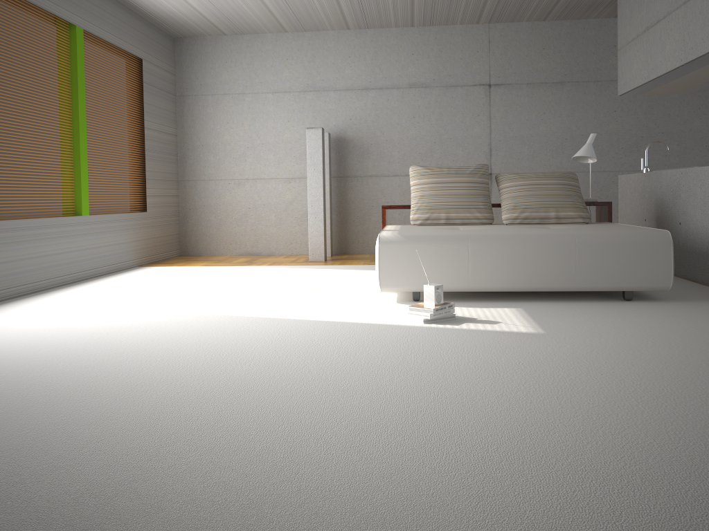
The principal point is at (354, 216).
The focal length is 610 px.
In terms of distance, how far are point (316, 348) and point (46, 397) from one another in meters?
1.30

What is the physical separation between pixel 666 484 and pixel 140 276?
5.80 m

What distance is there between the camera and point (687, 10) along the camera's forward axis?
5479 millimetres

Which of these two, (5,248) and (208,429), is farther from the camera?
(5,248)

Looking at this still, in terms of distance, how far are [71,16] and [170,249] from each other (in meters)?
3.45

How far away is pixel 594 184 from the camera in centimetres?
830

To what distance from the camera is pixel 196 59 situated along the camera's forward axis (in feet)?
28.7

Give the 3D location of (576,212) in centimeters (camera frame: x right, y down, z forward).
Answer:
(202, -4, 558)

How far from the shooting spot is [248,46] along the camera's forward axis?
8686 mm

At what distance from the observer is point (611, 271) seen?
14.6 feet

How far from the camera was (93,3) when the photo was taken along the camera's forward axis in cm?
655

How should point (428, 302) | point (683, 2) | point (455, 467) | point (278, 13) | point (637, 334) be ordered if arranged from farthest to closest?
point (278, 13)
point (683, 2)
point (428, 302)
point (637, 334)
point (455, 467)

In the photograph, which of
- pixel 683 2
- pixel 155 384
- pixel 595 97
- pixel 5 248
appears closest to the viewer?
pixel 155 384

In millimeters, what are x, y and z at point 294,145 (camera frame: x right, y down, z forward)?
(-848, -1008, 8667)

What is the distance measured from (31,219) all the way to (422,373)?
4196mm

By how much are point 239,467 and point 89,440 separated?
0.60m

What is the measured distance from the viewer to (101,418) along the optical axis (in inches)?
89.3

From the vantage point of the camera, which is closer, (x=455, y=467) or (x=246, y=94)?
(x=455, y=467)

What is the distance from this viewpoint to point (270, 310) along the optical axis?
4391 mm

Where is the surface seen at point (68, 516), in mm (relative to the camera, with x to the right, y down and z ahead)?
(-730, 769, 1565)

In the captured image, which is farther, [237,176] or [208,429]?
[237,176]

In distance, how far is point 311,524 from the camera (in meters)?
1.51

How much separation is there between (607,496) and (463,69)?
737cm
